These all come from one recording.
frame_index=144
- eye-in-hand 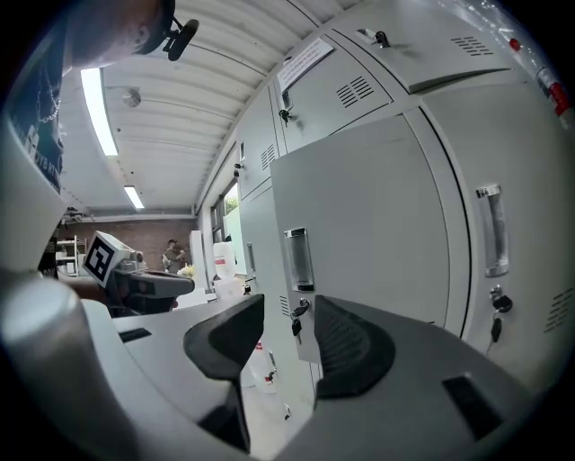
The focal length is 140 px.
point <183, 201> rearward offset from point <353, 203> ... 140.2 inches
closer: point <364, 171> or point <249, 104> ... point <364, 171>
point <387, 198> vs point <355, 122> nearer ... point <387, 198>
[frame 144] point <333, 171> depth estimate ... 7.8 inches
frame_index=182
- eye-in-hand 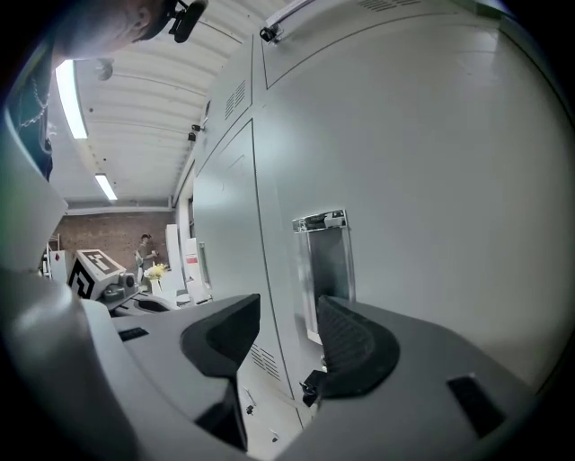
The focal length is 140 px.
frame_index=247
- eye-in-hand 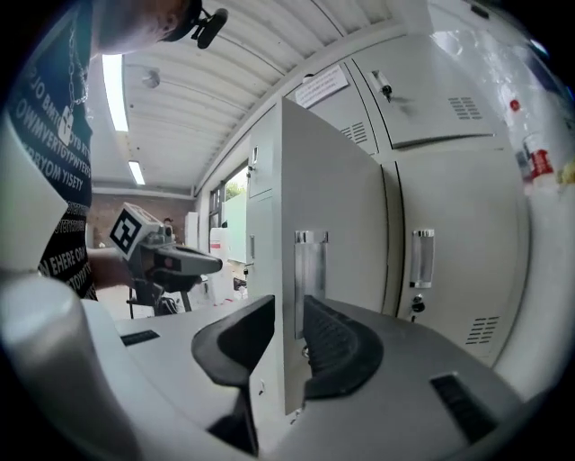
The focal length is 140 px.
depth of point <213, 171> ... 110.9 inches
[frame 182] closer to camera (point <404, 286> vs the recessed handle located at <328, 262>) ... point <404, 286>
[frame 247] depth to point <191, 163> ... 108.0 inches
